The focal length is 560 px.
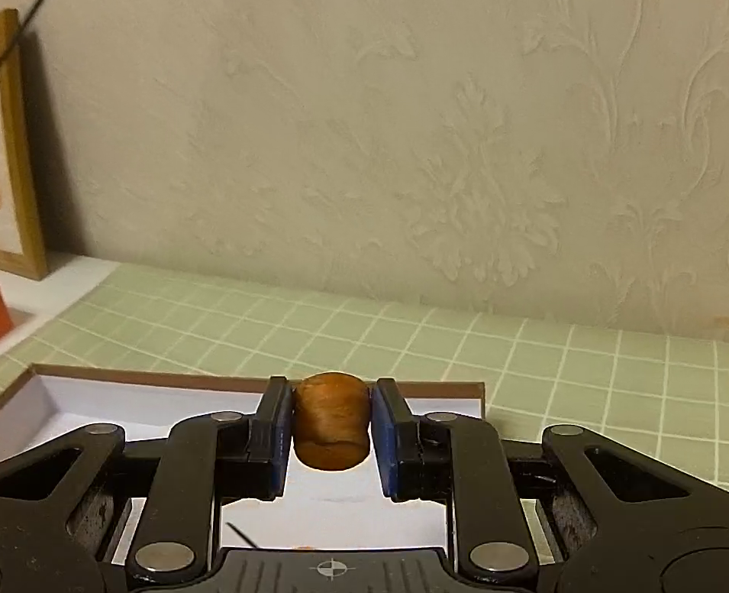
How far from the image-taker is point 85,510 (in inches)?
2.66

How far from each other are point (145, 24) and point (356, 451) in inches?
20.03

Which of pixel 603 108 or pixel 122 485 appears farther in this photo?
pixel 603 108

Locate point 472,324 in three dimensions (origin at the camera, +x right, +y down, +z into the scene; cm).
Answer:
(8.1, 2.1, 42.6)

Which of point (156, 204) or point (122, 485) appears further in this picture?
point (156, 204)

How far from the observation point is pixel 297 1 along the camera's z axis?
409 mm

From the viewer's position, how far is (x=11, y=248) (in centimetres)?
64.5

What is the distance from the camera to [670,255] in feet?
1.23

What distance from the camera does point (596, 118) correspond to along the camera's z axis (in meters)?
0.35

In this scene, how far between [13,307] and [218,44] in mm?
380

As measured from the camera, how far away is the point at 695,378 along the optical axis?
33.3 cm

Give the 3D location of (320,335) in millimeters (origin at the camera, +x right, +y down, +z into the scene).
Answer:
(-34, 30, 439)

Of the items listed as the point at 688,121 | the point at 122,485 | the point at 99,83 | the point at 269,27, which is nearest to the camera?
the point at 122,485

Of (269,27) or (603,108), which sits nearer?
(603,108)

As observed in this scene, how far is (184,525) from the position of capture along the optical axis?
65 millimetres

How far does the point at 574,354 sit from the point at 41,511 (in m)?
0.37

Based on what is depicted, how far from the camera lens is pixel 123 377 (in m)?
0.36

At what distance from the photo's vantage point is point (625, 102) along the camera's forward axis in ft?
1.12

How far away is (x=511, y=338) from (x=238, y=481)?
0.34 m

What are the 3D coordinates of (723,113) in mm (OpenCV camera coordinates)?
(240, -114, 311)

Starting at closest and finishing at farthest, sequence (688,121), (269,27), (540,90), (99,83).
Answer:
(688,121) < (540,90) < (269,27) < (99,83)

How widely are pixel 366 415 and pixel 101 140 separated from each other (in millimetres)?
579

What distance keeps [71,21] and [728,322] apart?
700 mm
